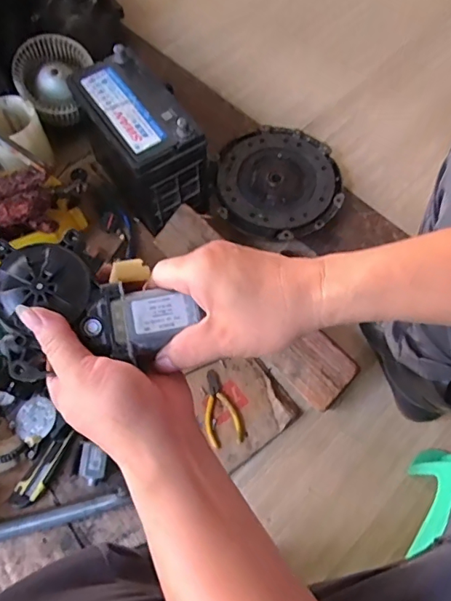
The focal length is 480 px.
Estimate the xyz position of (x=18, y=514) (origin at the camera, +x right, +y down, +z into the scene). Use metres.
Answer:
(-0.295, 0.305, 0.688)

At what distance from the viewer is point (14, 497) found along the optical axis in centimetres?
69.1

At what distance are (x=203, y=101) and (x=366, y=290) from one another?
837 millimetres

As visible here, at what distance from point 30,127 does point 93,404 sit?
2.363 ft

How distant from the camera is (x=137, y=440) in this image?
0.290 meters

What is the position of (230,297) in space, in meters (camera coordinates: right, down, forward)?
(0.003, -0.002, 0.305)

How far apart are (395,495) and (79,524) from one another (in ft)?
1.519

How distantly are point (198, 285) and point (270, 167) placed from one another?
654mm

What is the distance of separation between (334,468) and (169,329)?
1.645 ft

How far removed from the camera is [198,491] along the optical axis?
292mm

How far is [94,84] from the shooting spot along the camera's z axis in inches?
30.35

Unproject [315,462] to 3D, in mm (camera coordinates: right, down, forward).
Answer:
(135, 243, 724)

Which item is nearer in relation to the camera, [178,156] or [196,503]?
[196,503]

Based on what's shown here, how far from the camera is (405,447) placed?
0.752m

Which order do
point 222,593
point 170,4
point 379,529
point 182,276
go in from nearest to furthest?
point 222,593, point 182,276, point 379,529, point 170,4

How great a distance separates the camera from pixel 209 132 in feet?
3.324

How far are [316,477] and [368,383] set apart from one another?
17.2cm

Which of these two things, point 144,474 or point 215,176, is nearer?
point 144,474

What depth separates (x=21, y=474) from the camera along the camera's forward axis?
27.98 inches

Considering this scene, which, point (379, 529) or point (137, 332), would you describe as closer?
point (137, 332)

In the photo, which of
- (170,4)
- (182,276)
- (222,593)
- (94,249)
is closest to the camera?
(222,593)

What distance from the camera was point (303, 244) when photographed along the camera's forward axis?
88.8cm

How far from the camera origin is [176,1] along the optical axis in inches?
50.14
